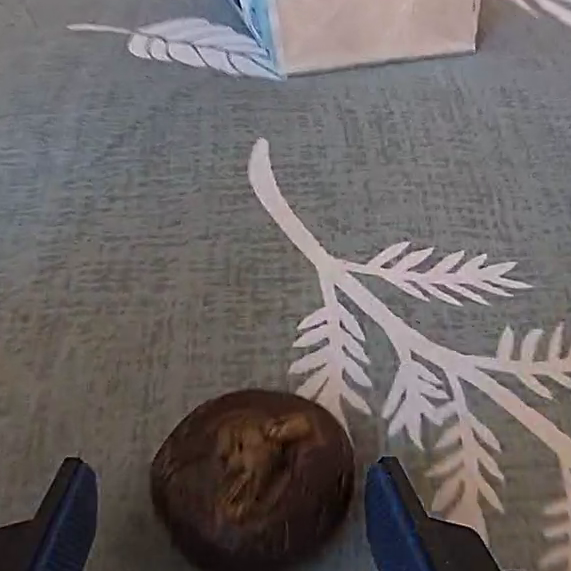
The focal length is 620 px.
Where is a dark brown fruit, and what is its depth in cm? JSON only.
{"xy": [251, 482], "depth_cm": 11.3}
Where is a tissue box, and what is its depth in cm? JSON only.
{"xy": [323, 3], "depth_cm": 20.1}
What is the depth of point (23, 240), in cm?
18.3
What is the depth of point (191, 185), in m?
0.191
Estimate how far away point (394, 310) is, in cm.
15.8
